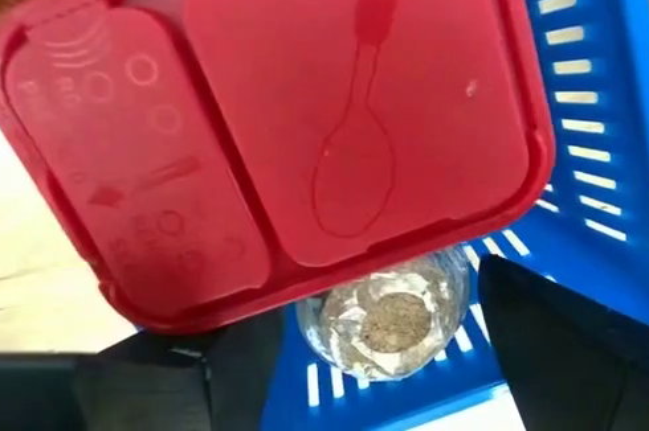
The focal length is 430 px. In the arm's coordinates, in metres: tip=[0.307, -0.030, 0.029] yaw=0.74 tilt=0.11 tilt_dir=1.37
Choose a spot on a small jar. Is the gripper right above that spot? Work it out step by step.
Small jar: pixel (386, 319)
Where the gripper would land: (382, 271)
Offset right in the picture ≈ -0.004 m
Offset up in the picture ≈ 0.001 m
Picture right, in the arm's axes = (cos(yaw), sin(yaw)) = (cos(0.74), sin(0.74)) = (0.738, 0.674)
Picture up, in the arm's axes = (-sin(yaw), cos(yaw)) = (-0.674, 0.738)
Move = offset right × picture right + offset up × picture up = -0.004 × (0.738, 0.674) + 0.001 × (-0.674, 0.738) = (-0.004, -0.002) m
New position = tip + move = (0.307, -0.030) + (-0.004, -0.002) = (0.303, -0.032) m
Length of the move = √((-0.004)² + (-0.002)²) = 0.004 m
Lined up (within 0.02 m)? 0.004 < 0.02, so yes
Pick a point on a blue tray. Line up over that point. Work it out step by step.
Blue tray: pixel (617, 206)
Where the gripper would land: (382, 271)
Offset right in the picture ≈ 0.052 m
Offset up in the picture ≈ 0.019 m
Picture right, in the arm's axes = (cos(yaw), sin(yaw)) = (cos(0.74), sin(0.74)) = (0.738, 0.674)
Picture up, in the arm's axes = (-sin(yaw), cos(yaw)) = (-0.674, 0.738)
Move = offset right × picture right + offset up × picture up = 0.052 × (0.738, 0.674) + 0.019 × (-0.674, 0.738) = (0.026, 0.049) m
New position = tip + move = (0.307, -0.030) + (0.026, 0.049) = (0.333, 0.019) m
Length of the move = √(0.026² + 0.049²) = 0.055 m
Lined up to begin with (within 0.02 m)? 0.055 ≥ 0.02, so no
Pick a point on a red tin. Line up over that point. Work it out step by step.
Red tin: pixel (274, 128)
Where the gripper would land: (382, 271)
Offset right in the picture ≈ -0.022 m
Offset up in the picture ≈ 0.042 m
Picture right, in the arm's axes = (cos(yaw), sin(yaw)) = (cos(0.74), sin(0.74)) = (0.738, 0.674)
Picture up, in the arm's axes = (-sin(yaw), cos(yaw)) = (-0.674, 0.738)
Move = offset right × picture right + offset up × picture up = -0.022 × (0.738, 0.674) + 0.042 × (-0.674, 0.738) = (-0.045, 0.016) m
New position = tip + move = (0.307, -0.030) + (-0.045, 0.016) = (0.262, -0.014) m
Length of the move = √((-0.045)² + 0.016²) = 0.048 m
Lined up to begin with (within 0.02 m)? 0.048 ≥ 0.02, so no
